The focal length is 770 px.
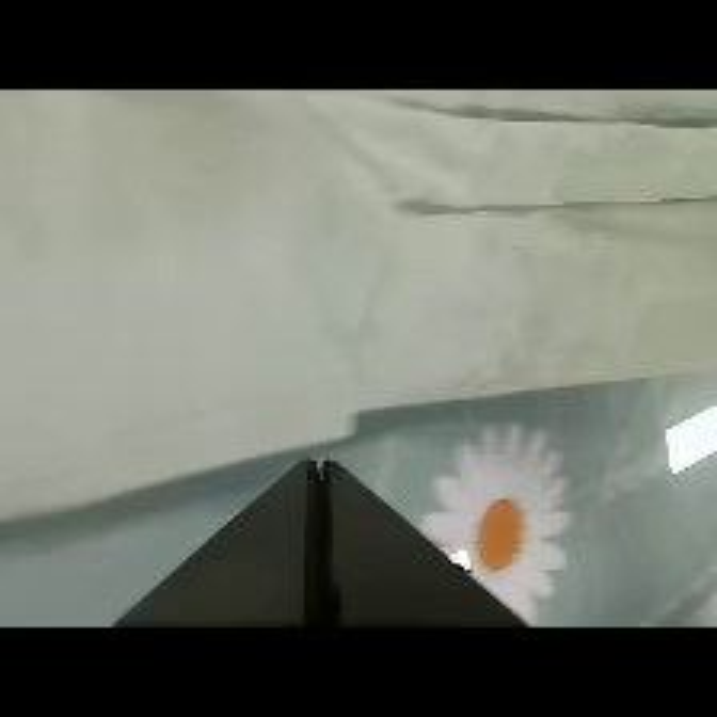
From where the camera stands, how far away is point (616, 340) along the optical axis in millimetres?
459

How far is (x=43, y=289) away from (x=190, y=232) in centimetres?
5.9

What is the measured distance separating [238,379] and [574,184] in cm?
23.8

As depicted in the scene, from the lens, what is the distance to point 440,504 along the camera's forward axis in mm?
375

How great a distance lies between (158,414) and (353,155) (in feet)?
0.465

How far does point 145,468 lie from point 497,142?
240mm

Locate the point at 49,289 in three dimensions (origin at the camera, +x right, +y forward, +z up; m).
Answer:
(-0.096, 0.259, 0.027)

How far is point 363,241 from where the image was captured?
34.0cm

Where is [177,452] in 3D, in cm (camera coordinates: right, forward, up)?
(-5.9, 29.0, -3.1)

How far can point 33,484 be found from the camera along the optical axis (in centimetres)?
25.8

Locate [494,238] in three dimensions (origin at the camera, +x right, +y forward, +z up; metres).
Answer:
(0.081, 0.391, 0.067)

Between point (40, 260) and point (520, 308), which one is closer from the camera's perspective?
point (40, 260)

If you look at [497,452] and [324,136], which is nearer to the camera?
[324,136]

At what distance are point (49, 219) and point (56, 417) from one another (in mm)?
67

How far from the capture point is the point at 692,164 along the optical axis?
0.503 metres

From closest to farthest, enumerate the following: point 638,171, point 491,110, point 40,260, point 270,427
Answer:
1. point 40,260
2. point 270,427
3. point 491,110
4. point 638,171

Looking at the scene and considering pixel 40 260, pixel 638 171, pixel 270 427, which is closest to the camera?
pixel 40 260

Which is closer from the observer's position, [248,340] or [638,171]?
[248,340]

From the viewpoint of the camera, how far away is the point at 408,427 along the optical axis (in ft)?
1.182

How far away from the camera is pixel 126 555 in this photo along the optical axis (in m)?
0.278

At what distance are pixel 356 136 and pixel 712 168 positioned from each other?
0.307m

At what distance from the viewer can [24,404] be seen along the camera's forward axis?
255 mm

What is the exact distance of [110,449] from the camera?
0.274 meters
